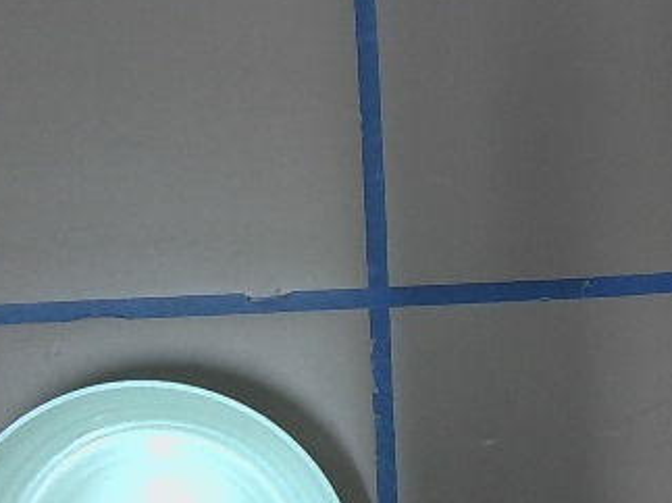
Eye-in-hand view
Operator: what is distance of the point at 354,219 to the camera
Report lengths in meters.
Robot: 0.461 meters
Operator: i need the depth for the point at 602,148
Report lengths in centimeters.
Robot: 45.3 centimeters
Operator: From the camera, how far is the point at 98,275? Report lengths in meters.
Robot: 0.468 meters
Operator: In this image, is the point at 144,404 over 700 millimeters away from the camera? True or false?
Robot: false
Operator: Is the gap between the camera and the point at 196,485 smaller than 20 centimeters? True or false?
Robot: false
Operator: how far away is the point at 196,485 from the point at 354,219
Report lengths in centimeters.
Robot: 14.8 centimeters
